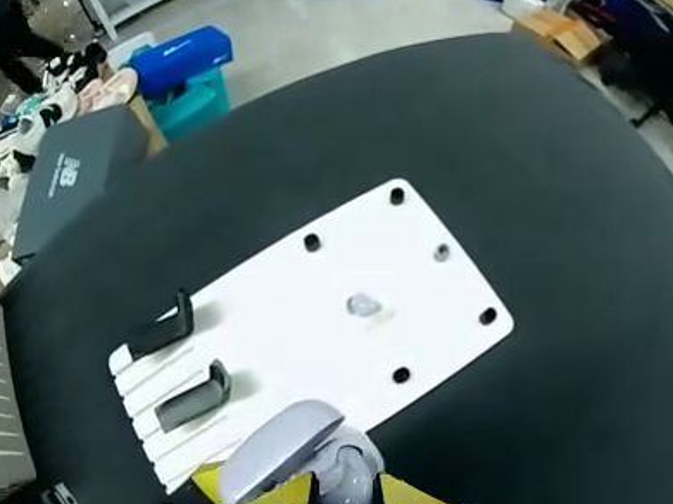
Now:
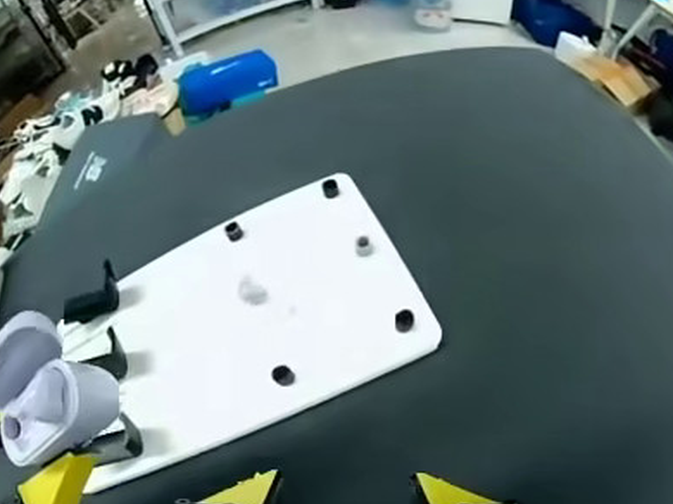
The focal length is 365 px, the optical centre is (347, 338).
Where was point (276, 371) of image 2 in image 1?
[397, 373]
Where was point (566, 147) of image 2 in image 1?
[572, 143]
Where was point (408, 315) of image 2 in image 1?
[491, 312]
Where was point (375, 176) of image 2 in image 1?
[427, 180]
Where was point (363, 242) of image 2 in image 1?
[442, 249]
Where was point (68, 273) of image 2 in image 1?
[94, 298]
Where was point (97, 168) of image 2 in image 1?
[71, 171]
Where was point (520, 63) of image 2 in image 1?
[512, 51]
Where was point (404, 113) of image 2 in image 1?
[433, 111]
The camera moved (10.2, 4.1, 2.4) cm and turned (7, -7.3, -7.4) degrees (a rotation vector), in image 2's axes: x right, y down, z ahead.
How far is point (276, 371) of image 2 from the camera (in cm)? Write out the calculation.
Match in image 1: (397, 373)
Lens distortion: small
Without the rotation = (397, 373) rotated by (-7, 7.3, 7.4) degrees = (439, 430)
Shift in x = 439 - 276 = 163 px
Pixels from centre = 439 - 347 = 92 px
Depth = (focal length × move right - pixels from centre × move ahead) / shift = (365 × 10.2 - 92 × 2.4) / 163 = (3723 - 220.8) / 163 = 3502.2 / 163 = 21.5 cm
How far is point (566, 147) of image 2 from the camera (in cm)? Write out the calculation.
Match in image 1: (572, 143)
Lens distortion: too large to triangulate
Depth ≈ 27.4 cm
